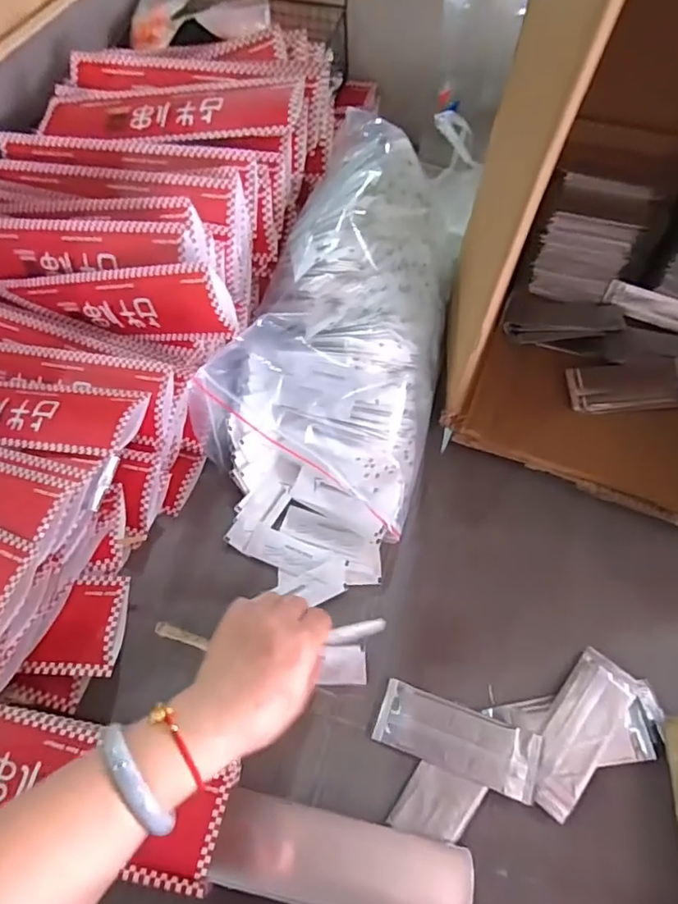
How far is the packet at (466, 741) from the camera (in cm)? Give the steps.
Edges: (378, 710), (537, 772)
Physical span ≈ 13.2 cm
Apparent span = sqrt((537 - 378)^2 + (772 - 710)^2) = 171 px
Focal length ≈ 550 px
Depth = focal length * physical span / apparent span = 550 * 13.2 / 171 = 42.5 cm
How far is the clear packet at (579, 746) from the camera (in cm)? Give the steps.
Edges: (617, 665), (538, 806)
Physical span ≈ 12.7 cm
Apparent span = sqrt((617 - 538)^2 + (806 - 665)^2) = 162 px
Depth = focal length * physical span / apparent span = 550 * 12.7 / 162 = 43.1 cm
